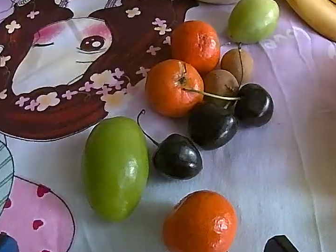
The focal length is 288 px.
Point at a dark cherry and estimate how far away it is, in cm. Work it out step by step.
Pixel: (178, 157)
Opposite edges: (168, 177), (174, 133)
Span in pixels = sqrt((174 - 168)^2 + (177 - 133)^2) = 44 px
True span ≈ 2.5 cm
Depth = focal length * true span / span in pixels = 288 * 2.5 / 44 = 16.4 cm
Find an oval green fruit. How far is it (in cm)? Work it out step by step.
Pixel: (116, 168)
Opposite edges: (116, 117), (116, 222)
Span in pixels = 222 - 117 = 105 px
True span ≈ 5.5 cm
Depth = focal length * true span / span in pixels = 288 * 5.5 / 105 = 15.1 cm
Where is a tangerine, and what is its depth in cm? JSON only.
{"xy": [200, 227], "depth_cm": 12.6}
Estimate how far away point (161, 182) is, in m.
0.164
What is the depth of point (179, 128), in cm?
18.0
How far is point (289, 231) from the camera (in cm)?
14.5
